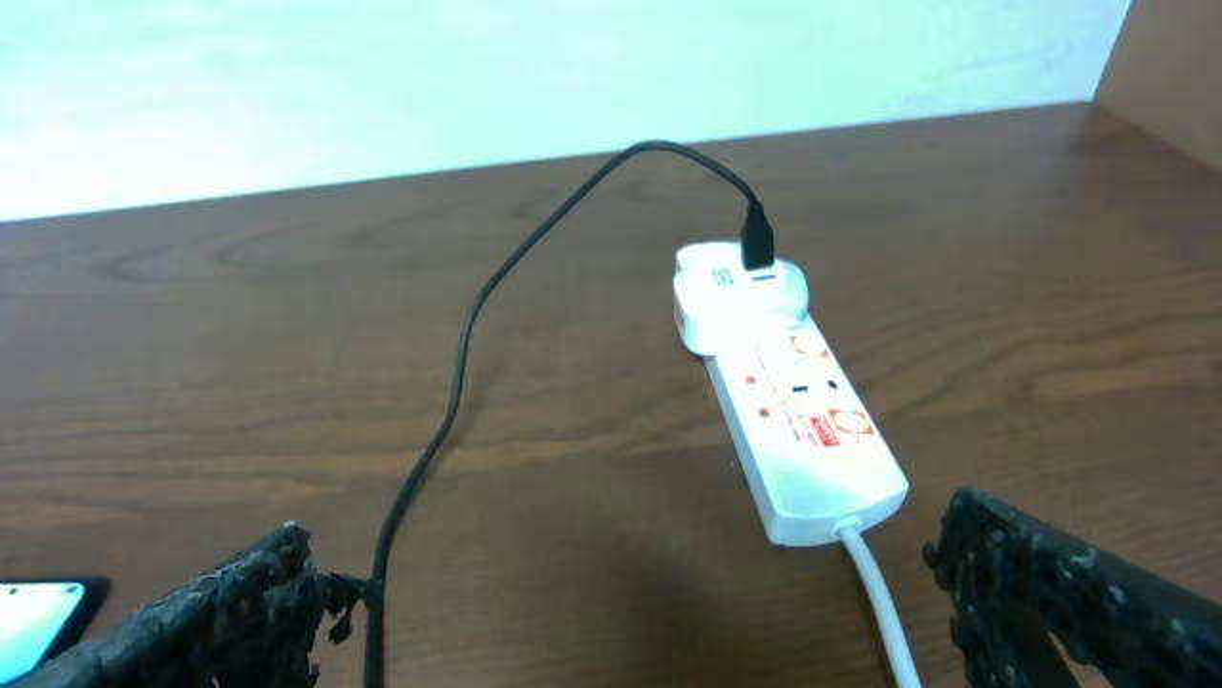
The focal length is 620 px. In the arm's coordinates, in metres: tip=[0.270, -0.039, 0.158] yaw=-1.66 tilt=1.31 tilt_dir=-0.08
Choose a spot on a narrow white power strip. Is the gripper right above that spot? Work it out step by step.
Narrow white power strip: pixel (825, 476)
Spot straight below the gripper: below the image
Error right in the image ~ 0.089 m
Error up in the image ~ 0.119 m
Image right, in the arm's axes = (cos(yaw), sin(yaw)) = (cos(-1.66), sin(-1.66)) = (-0.089, -0.996)
Image up, in the arm's axes = (-sin(yaw), cos(yaw)) = (0.996, -0.089)
Move = error right * image right + error up * image up = 0.089 * (-0.089, -0.996) + 0.119 * (0.996, -0.089) = (0.111, -0.099) m
Target = tip + move = (0.270, -0.039) + (0.111, -0.099) = (0.381, -0.138) m
Length of the move = sqrt(0.111**2 + (-0.099)**2) = 0.149 m
Lined up (within 0.02 m)? 0.149 >= 0.02, so no
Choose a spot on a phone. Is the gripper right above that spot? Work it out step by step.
Phone: pixel (48, 608)
Spot straight below the gripper: below the image
Error right in the image ~ -0.247 m
Error up in the image ~ 0.077 m
Image right, in the arm's axes = (cos(yaw), sin(yaw)) = (cos(-1.66), sin(-1.66)) = (-0.089, -0.996)
Image up, in the arm's axes = (-sin(yaw), cos(yaw)) = (0.996, -0.089)
Move = error right * image right + error up * image up = -0.247 * (-0.089, -0.996) + 0.077 * (0.996, -0.089) = (0.099, 0.239) m
Target = tip + move = (0.270, -0.039) + (0.099, 0.239) = (0.369, 0.200) m
Length of the move = sqrt(0.099**2 + 0.239**2) = 0.259 m
Lined up (within 0.02 m)? 0.259 >= 0.02, so no
